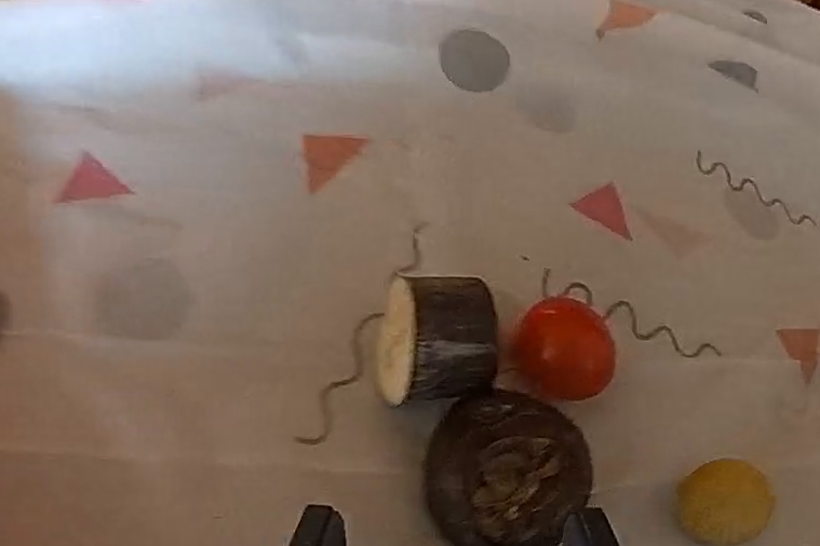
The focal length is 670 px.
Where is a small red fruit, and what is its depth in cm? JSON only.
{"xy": [566, 350], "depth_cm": 18.2}
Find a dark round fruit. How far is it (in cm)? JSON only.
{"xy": [507, 462], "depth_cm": 15.5}
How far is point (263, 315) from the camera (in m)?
0.184
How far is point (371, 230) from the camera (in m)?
0.211
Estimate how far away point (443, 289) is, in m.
0.167
